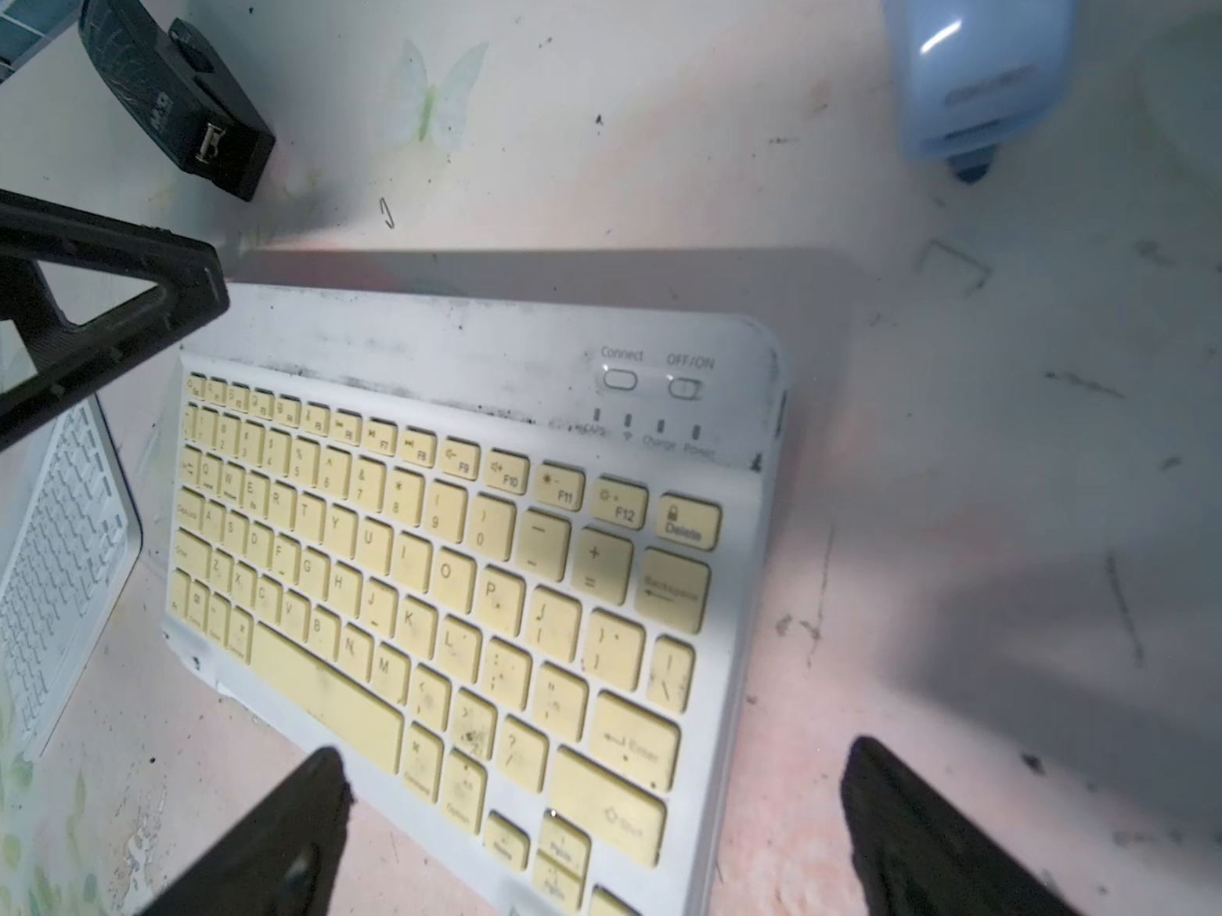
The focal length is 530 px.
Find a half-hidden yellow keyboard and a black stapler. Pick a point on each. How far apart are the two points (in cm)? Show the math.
Half-hidden yellow keyboard: at (463, 591), depth: about 14.8 cm
Black stapler: at (165, 76), depth: about 20.5 cm
Gap across the image: about 21.7 cm
Depth gap = 20.5 - 14.8 = 5.7 cm
Distance = sqrt(gap across the image^2 + depth gap^2) = sqrt(21.7^2 + 5.7^2) = 22.4 cm
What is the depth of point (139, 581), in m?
0.299
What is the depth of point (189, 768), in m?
0.268
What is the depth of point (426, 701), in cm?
15.6
